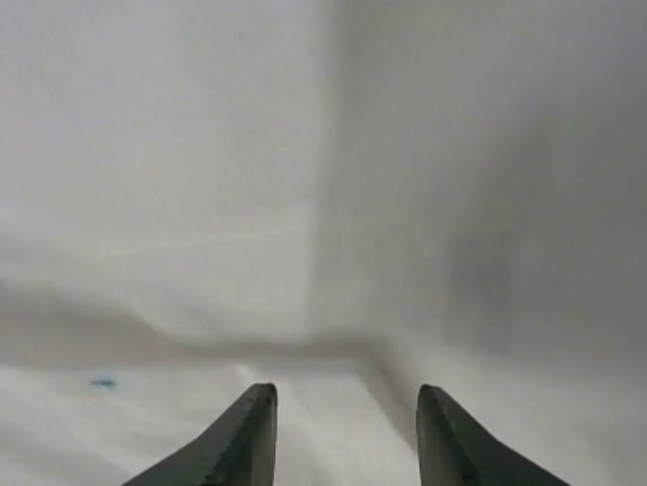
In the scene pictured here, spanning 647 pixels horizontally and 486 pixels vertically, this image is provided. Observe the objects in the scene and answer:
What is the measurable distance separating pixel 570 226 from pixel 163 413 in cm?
14.5

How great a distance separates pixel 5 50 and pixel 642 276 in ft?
0.56

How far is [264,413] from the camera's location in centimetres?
12.8

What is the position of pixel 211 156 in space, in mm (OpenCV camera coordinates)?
(-28, -22, 175)

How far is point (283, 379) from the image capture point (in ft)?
0.64

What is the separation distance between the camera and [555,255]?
14.7cm

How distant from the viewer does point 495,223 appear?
15.0cm

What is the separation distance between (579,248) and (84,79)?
0.429ft

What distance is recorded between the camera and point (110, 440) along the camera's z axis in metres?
0.24

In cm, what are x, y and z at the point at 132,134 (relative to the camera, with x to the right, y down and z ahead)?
(-5.0, -2.8, 18.2)

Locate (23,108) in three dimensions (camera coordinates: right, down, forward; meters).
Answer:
(-0.083, -0.037, 0.193)

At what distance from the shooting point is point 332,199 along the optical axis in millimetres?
165

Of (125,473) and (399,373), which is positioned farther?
(125,473)

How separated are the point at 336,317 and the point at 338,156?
4.4 centimetres

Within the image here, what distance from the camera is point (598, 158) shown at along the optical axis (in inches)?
5.39

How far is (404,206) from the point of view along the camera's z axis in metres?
0.16

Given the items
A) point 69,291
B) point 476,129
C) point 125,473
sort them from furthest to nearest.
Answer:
point 125,473, point 69,291, point 476,129

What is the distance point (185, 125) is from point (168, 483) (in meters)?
0.11

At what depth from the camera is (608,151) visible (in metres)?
0.14

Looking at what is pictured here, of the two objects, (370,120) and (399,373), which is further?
(399,373)

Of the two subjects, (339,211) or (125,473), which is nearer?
(339,211)

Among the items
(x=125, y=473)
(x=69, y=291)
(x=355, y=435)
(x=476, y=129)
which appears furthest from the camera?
(x=125, y=473)

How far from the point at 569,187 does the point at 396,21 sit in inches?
1.97
